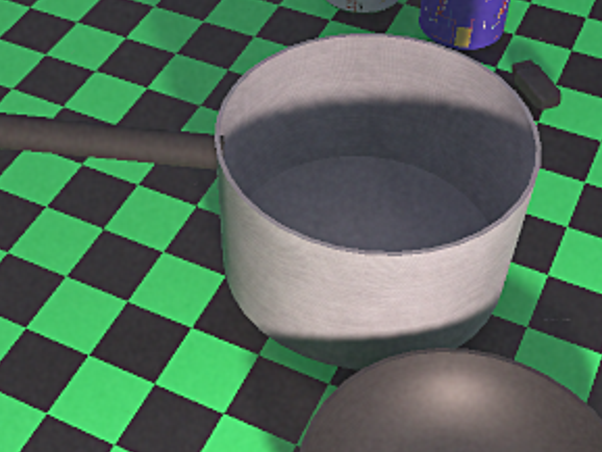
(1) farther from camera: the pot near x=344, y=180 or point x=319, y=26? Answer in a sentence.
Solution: Point x=319, y=26 lies farther out.
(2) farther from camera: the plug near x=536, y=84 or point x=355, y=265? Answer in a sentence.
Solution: The plug near x=536, y=84 lies farther out.
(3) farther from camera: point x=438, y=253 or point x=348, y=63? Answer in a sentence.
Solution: Point x=348, y=63 lies farther out.
